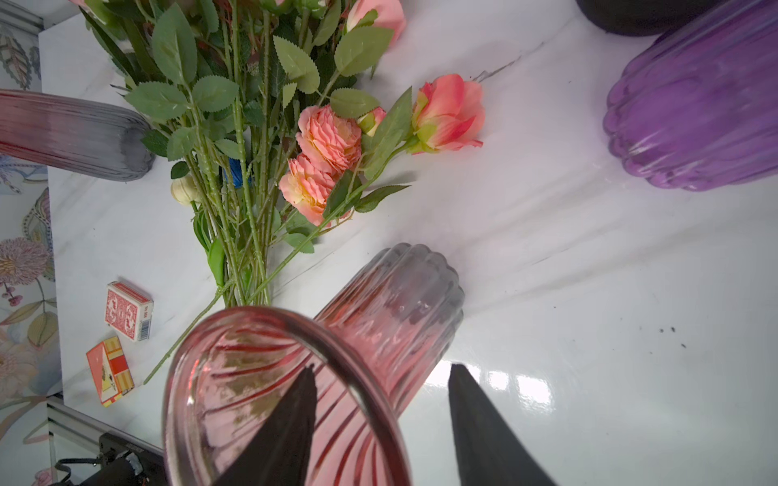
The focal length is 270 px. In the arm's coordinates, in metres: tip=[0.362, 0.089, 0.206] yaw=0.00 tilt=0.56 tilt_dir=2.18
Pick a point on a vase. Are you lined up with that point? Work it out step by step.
Vase: at (690, 124)
Spot straight below the gripper: (446, 284)
Offset right in the image ≈ 0.147 m
Offset up in the image ≈ 0.110 m
Image right, in the arm's axes = (cos(yaw), sin(yaw)) = (cos(0.00), sin(0.00)) = (1.000, 0.000)
Image up, in the arm's axes = (-sin(yaw), cos(yaw)) = (0.000, 1.000)
Move = offset right × image right + offset up × image up = 0.147 × (1.000, 0.000) + 0.110 × (0.000, 1.000) = (0.147, 0.110) m
Goal = tip + move = (0.362, 0.089) + (0.147, 0.110) = (0.509, 0.199) m
Length of the move = √(0.147² + 0.110²) = 0.184 m
Lined up (within 0.02 m)? 0.184 ≥ 0.02, so no
